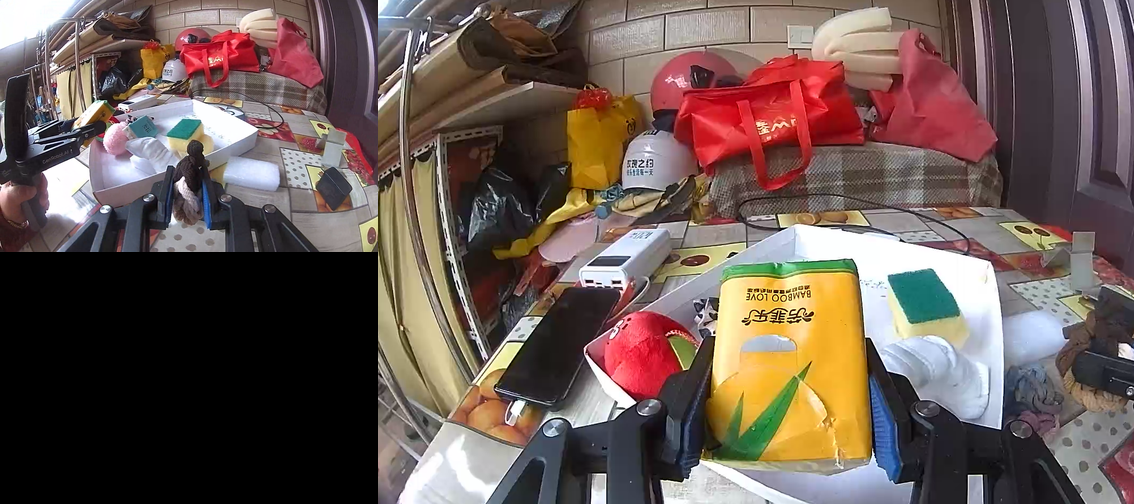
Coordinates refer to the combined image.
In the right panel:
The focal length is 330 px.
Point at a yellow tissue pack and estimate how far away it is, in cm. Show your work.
Pixel: (790, 361)
Edges: (712, 369), (867, 365)
Size in the image = √((867 − 712)² + (369 − 365)²) = 155 px
Real size ≈ 4.6 cm
Distance = focal length × real size / size in the image = 330 × 4.6 / 155 = 9.8 cm
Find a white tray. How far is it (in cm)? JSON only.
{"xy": [994, 345], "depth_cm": 20.0}
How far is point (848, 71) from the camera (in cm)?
71.4
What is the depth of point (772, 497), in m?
0.119
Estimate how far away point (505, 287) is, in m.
0.697
